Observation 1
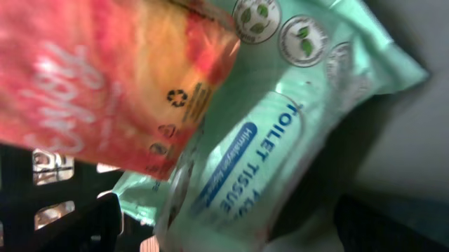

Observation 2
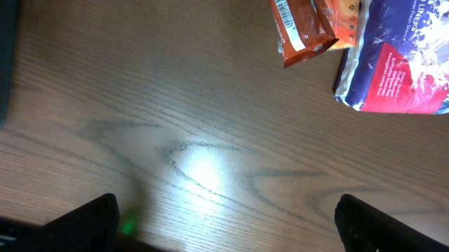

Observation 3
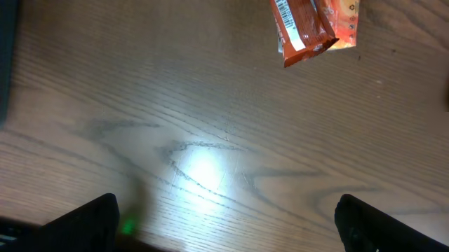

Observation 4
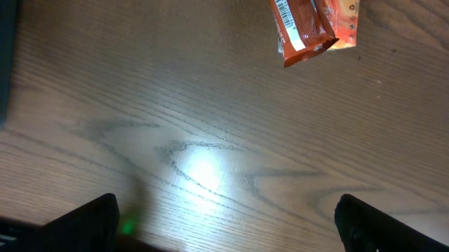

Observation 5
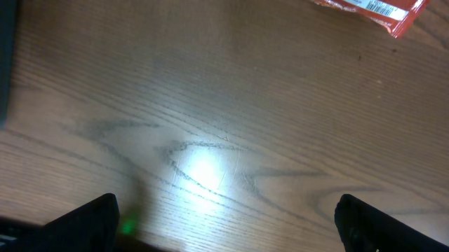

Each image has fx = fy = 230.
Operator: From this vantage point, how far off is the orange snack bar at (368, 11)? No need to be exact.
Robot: Around 22 centimetres
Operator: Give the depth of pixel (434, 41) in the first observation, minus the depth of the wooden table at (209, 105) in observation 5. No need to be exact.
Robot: -19 centimetres
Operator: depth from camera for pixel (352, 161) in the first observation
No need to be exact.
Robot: Around 10 centimetres
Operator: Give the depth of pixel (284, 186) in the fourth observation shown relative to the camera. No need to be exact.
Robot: Around 31 centimetres
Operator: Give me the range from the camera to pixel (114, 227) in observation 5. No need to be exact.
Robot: Around 9 centimetres
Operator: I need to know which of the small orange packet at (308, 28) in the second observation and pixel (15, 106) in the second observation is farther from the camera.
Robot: Pixel (15, 106) in the second observation
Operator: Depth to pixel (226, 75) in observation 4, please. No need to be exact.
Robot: Around 26 centimetres
